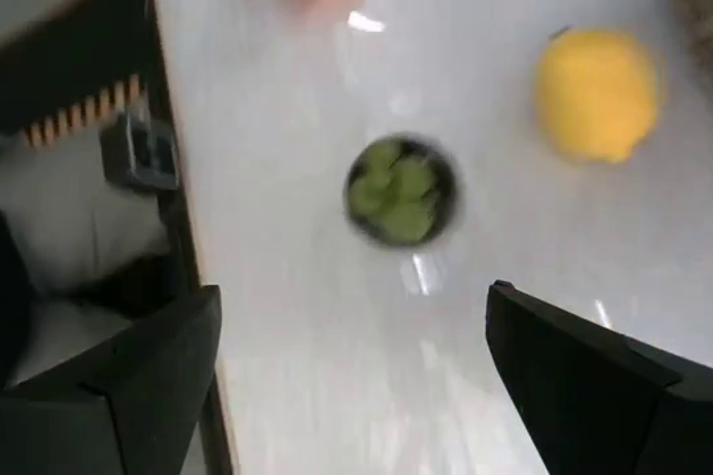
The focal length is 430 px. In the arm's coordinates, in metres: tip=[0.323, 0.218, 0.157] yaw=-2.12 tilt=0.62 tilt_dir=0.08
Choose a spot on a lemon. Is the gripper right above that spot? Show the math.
Lemon: at (597, 78)
Spot straight below the gripper: (441, 297)
Error right in the image ≈ 0.080 m
Error up in the image ≈ 0.104 m
Image right, in the arm's axes = (cos(yaw), sin(yaw)) = (cos(-2.12), sin(-2.12)) = (-0.522, -0.853)
Image up, in the arm's axes = (-sin(yaw), cos(yaw)) = (0.853, -0.522)
Move = error right × image right + error up × image up = 0.080 × (-0.522, -0.853) + 0.104 × (0.853, -0.522) = (0.047, -0.123) m
Goal = tip + move = (0.323, 0.218) + (0.047, -0.123) = (0.370, 0.095) m
Length of the move = √(0.047² + (-0.123)²) = 0.132 m
Lined up (within 0.02 m)? 0.132 ≥ 0.02, so no
